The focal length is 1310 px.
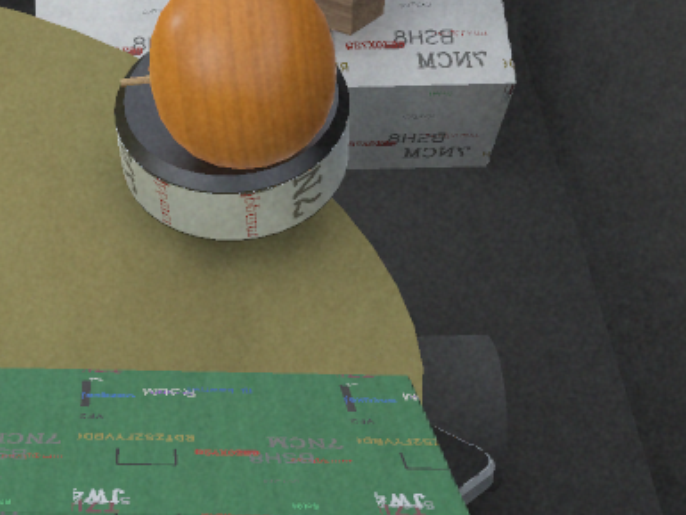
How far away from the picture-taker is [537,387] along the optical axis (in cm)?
56.5

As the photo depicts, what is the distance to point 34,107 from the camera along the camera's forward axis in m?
0.487

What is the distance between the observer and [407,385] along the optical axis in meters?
0.289

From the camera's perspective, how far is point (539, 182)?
64.8cm

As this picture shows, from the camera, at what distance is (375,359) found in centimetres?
45.0

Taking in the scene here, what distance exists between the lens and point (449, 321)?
58.6 cm

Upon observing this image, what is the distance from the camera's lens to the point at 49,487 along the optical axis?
0.236 meters

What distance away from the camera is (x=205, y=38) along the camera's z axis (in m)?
0.398
